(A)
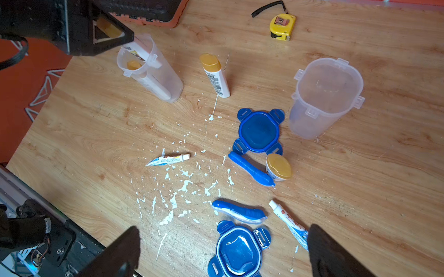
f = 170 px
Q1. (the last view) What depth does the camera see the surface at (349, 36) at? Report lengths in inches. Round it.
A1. 15

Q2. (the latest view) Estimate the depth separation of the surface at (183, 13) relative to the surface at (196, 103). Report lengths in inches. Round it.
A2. 4

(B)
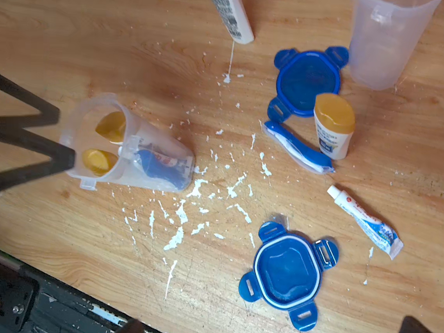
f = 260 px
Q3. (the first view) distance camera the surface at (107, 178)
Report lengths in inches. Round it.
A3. 17

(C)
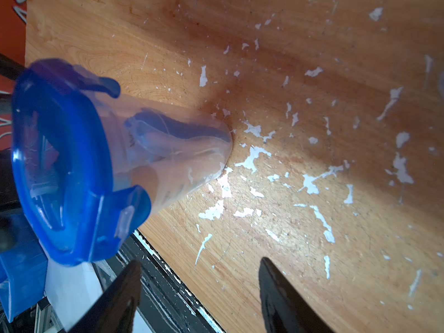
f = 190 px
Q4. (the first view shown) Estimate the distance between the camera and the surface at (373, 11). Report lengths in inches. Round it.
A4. 15

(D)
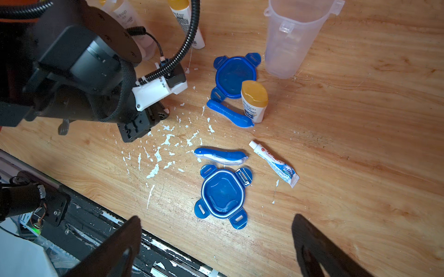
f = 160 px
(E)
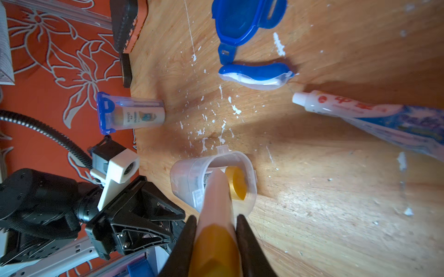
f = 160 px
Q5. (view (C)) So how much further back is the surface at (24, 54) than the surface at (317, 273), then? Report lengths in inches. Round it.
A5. 9

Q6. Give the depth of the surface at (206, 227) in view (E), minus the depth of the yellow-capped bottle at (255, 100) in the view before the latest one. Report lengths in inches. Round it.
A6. -5

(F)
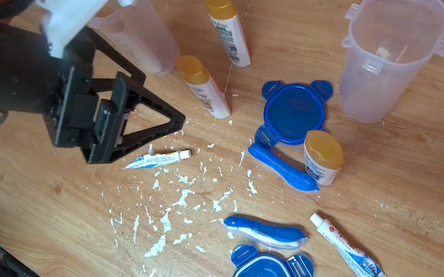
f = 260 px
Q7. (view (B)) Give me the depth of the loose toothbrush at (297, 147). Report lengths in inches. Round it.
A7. 13

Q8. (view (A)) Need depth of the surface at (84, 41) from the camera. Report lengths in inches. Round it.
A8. 10

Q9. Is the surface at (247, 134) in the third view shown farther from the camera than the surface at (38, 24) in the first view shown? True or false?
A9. false

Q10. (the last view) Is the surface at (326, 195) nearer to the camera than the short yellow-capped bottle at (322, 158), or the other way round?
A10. short yellow-capped bottle at (322, 158)

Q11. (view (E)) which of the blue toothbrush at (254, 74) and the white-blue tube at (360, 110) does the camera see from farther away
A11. blue toothbrush

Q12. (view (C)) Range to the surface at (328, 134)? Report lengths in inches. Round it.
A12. 6

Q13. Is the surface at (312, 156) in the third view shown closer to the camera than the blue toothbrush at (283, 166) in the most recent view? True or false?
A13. true

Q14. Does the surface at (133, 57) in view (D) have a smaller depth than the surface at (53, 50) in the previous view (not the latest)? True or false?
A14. true

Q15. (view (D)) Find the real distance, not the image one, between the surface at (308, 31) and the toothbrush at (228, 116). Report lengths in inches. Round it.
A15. 7

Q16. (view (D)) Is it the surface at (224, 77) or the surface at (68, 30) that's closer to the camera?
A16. surface at (68, 30)

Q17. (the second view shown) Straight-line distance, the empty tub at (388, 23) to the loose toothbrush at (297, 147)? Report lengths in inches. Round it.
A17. 6

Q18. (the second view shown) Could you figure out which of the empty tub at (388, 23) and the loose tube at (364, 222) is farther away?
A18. loose tube

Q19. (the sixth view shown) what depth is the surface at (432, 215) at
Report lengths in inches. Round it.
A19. 11

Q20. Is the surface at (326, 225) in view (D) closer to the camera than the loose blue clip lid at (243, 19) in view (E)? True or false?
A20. false

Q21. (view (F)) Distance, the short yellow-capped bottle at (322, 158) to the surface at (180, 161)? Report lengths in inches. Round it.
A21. 9

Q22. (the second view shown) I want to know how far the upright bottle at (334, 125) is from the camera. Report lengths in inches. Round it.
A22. 9

